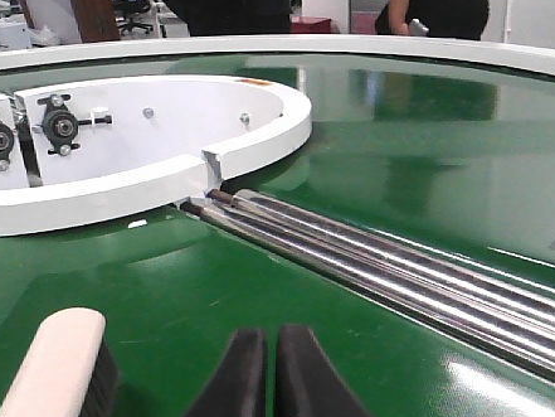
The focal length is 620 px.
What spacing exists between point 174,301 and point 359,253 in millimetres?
163

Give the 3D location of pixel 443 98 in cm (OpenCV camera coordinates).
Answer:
(27.3, -18.0, 103.4)

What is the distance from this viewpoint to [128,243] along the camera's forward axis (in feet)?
1.874

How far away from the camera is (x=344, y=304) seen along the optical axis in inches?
17.91

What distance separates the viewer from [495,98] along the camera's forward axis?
1011mm

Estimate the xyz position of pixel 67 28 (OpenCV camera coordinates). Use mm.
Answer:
(-699, -599, 2081)

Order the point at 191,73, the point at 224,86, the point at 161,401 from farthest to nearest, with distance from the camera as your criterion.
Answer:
the point at 191,73
the point at 224,86
the point at 161,401

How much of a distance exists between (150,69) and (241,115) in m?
0.486

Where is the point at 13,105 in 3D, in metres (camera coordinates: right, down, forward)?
(-0.438, -0.171, 1.035)

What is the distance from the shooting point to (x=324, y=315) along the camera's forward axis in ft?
1.448

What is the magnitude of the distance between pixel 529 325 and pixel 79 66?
1.371 m

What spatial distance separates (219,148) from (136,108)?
48.1cm

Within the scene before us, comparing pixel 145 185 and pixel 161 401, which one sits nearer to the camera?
pixel 161 401

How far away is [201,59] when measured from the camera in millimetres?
1531

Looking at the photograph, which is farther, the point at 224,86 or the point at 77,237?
the point at 224,86

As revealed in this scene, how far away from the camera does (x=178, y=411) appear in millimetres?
359

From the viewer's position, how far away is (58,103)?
42.29 inches

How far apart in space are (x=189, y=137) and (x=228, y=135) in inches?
3.29

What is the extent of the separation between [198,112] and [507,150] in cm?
54.8

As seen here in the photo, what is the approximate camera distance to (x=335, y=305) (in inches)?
17.84

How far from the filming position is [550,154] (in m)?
0.742

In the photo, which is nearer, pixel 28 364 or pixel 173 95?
pixel 28 364

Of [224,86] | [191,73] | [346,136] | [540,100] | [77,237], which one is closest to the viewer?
[77,237]
